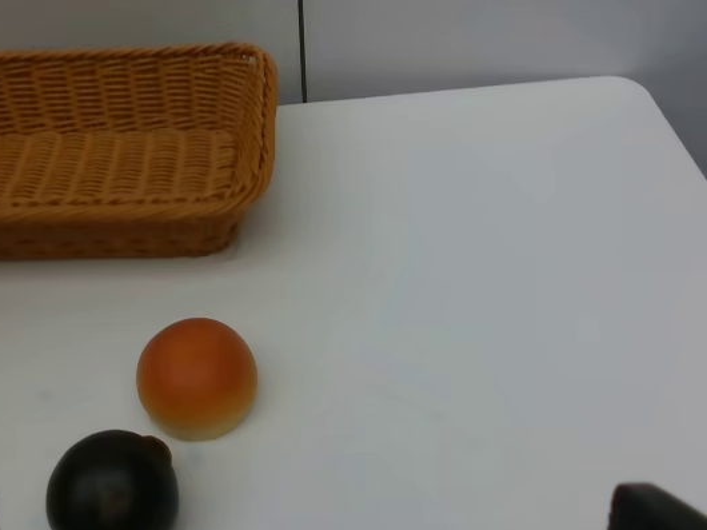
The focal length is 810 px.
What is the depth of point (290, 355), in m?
0.488
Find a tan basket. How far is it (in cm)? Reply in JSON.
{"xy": [103, 152], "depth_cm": 64.9}
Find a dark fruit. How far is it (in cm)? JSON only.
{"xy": [112, 494], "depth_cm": 37.0}
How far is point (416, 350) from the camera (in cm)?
48.8
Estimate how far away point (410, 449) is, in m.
0.442
